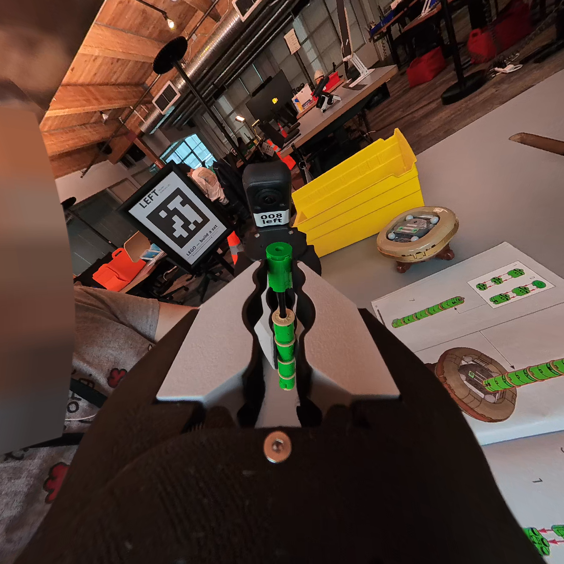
(1) the camera and the cylinder seen at (278,268) more than 20 centimetres apart? (Y/N)
Solution: N.
(2) In the actual world, the yellow bin seen at (357,195) is how far from the cylinder seen at (278,268)?
Solution: Roughly 33.0 centimetres in a straight line.
(3) Estimate how far from the lens the ringed stalk seen at (285,351) is.
Solution: It's 19.5 centimetres away.
